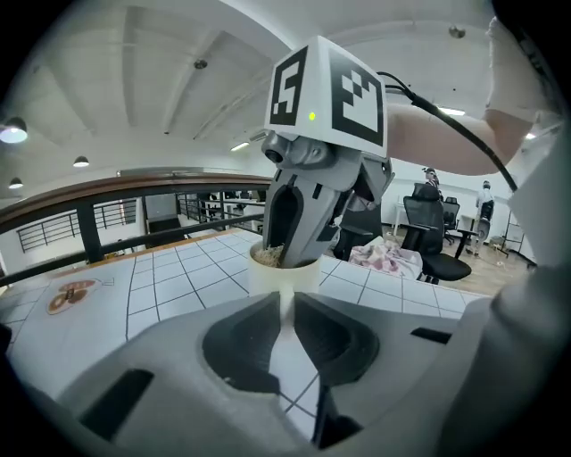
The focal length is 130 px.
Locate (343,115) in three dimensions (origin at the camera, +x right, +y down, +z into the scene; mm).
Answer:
(51, -98, 92)

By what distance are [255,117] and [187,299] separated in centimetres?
513.1

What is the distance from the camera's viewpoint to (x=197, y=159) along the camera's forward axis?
16.009 ft

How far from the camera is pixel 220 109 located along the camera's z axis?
2.90 metres

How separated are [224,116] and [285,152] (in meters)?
4.97

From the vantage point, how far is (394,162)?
122.36 inches

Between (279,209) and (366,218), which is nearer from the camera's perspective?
(279,209)

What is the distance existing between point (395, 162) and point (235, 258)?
15.782 ft

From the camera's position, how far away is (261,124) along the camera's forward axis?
4094 mm

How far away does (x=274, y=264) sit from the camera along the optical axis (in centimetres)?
13.6

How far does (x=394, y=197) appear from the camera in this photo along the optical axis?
3418 millimetres

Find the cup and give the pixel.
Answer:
(288, 307)

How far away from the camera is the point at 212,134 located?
4.46 metres

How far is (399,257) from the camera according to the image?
86.1cm

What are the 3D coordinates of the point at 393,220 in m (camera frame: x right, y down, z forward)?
(3.414, -0.220, 3.545)

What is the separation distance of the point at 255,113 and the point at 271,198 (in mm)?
4888

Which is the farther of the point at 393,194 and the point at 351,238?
the point at 393,194

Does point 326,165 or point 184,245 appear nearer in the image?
point 326,165
